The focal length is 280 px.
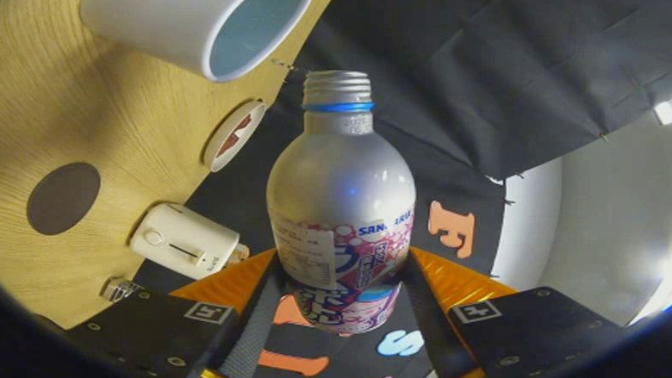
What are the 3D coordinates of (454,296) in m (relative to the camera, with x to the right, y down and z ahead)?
(0.046, 0.050, 0.097)

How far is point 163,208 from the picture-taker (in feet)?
1.36

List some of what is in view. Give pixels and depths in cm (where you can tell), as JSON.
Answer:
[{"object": "white cup", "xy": [192, 7]}, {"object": "small white box", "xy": [184, 241], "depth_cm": 43.6}, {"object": "dark brown round coaster", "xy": [63, 198]}, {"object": "wooden table", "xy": [28, 89]}, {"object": "silver bottle", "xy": [341, 193], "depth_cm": 10.0}]

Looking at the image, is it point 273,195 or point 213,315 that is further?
point 273,195

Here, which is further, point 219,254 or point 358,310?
point 219,254

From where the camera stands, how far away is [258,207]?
2.765 feet

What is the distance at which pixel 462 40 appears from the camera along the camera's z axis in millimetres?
668

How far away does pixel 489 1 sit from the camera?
52.3cm

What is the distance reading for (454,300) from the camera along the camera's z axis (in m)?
0.10

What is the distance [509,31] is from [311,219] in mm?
881

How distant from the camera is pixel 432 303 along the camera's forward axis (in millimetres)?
101

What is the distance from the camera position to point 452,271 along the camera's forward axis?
0.380 feet

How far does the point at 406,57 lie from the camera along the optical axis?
0.78 metres

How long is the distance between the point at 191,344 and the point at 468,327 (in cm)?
8.2

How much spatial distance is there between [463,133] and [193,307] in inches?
42.99

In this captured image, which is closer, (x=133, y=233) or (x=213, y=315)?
(x=213, y=315)

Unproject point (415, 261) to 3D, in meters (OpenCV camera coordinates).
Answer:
(0.038, 0.041, 0.130)

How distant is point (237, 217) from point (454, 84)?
2.780ft
